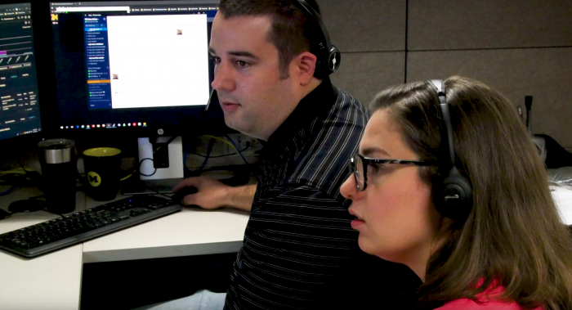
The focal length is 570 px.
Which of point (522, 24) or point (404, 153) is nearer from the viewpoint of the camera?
point (404, 153)

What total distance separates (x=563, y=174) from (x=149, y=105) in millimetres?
1220

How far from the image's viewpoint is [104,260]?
1248 mm

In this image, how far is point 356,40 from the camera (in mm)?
1812

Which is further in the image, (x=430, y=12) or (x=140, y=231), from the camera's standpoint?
(x=430, y=12)

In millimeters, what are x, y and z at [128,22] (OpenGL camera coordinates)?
(-436, 367, -1576)

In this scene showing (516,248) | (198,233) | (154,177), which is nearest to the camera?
(516,248)

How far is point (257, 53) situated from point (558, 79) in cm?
123

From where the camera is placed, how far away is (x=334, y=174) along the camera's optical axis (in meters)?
1.04

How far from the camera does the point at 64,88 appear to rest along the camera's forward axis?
5.20ft

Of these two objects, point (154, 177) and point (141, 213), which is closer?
point (141, 213)

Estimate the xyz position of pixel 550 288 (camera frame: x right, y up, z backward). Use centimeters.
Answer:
(36, -18, -77)

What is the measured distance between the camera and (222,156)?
73.6 inches

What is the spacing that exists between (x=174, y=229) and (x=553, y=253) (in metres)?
0.86

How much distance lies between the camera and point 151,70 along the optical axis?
5.31ft

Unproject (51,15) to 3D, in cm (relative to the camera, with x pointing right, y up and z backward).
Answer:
(-64, 38, -154)

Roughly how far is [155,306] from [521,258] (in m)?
0.93

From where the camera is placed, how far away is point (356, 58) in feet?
6.00

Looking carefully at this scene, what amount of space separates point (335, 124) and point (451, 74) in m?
0.89

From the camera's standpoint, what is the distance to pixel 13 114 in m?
1.51

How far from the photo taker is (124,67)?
1604 mm

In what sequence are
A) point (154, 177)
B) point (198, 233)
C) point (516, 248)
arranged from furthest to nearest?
1. point (154, 177)
2. point (198, 233)
3. point (516, 248)

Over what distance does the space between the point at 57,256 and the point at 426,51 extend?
4.15ft
